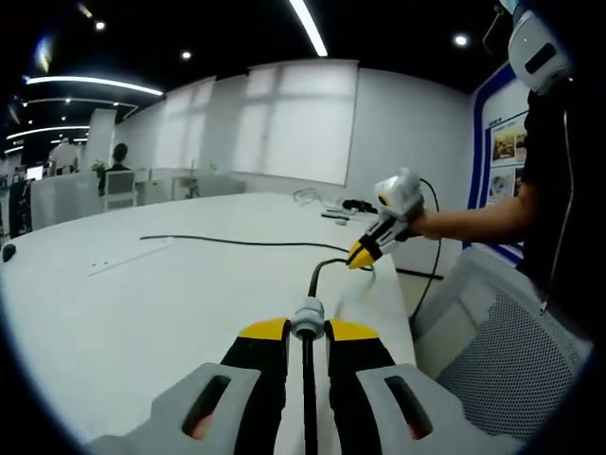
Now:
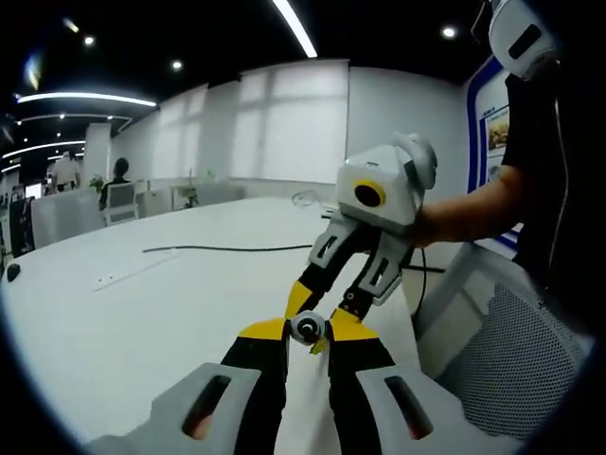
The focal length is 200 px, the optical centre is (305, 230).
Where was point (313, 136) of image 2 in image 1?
[318, 134]
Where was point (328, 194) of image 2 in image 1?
[329, 194]
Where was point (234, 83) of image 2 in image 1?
[242, 77]
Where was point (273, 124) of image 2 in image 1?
[278, 120]
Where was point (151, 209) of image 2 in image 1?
[151, 198]
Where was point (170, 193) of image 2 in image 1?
[171, 183]
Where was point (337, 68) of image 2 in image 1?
[346, 69]
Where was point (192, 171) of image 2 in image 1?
[195, 162]
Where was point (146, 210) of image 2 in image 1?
[145, 199]
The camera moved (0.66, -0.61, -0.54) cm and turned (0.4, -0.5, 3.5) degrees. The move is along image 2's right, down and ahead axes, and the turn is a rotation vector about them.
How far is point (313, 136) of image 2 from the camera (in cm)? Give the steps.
In image 1: (318, 134)
Lens distortion: too large to triangulate
Depth ≈ 247.5 cm
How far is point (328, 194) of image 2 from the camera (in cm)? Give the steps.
In image 1: (329, 194)
Lens distortion: small
With the camera's turn undone = (329, 194) rotated by (-0.4, 0.5, -3.5) degrees = (329, 194)
Disparity in x = 329 − 328 = 1 px, too small to triangulate
Depth ≈ 260.8 cm
